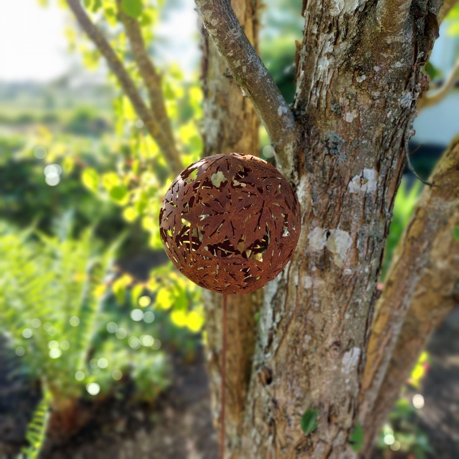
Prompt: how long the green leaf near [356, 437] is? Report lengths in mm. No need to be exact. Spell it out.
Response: fifty-two millimetres

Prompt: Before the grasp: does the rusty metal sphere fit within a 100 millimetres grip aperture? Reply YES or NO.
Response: NO

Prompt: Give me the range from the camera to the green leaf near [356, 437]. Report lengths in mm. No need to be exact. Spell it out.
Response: one thousand seventeen millimetres

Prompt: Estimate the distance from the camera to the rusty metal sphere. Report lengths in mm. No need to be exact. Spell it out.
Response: seven hundred fifty-five millimetres

